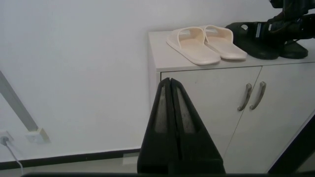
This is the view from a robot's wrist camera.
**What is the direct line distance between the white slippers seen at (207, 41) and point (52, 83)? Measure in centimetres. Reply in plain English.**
The estimated distance from point (52, 83) to the white slippers seen at (207, 41) is 57.2 centimetres.

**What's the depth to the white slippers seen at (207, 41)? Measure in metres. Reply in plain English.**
The distance between the lens and the white slippers seen at (207, 41) is 0.390 metres.

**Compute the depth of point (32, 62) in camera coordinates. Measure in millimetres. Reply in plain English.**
Point (32, 62) has a depth from the camera of 555 millimetres.

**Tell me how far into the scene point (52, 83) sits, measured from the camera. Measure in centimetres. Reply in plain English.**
Seen from the camera, point (52, 83) lies at a depth of 60.4 centimetres.

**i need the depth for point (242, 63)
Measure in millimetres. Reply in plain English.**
Along the camera's viewing axis, point (242, 63) is 347 millimetres out.

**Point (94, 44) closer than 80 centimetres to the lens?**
Yes

